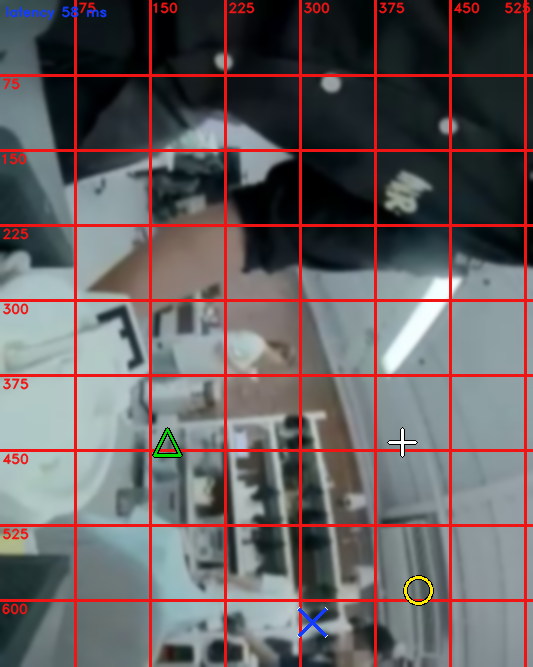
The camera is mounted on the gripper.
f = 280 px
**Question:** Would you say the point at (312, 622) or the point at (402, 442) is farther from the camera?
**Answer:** the point at (402, 442)

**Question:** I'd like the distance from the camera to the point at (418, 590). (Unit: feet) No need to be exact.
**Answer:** approximately 6 feet

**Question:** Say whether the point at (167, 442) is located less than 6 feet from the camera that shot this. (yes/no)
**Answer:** no

